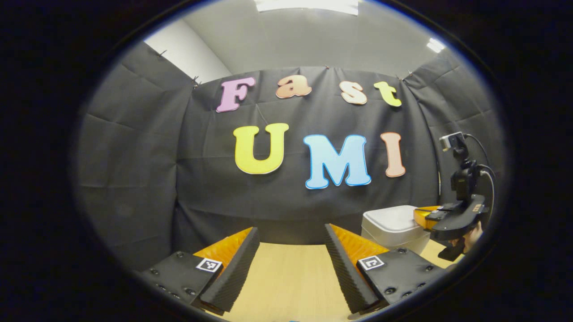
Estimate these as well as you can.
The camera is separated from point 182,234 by 718 mm.
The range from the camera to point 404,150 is 600 mm.
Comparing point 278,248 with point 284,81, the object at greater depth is point 284,81.
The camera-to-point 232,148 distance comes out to 792 mm.
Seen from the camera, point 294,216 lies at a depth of 718 mm.
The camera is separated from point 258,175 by 760 mm.
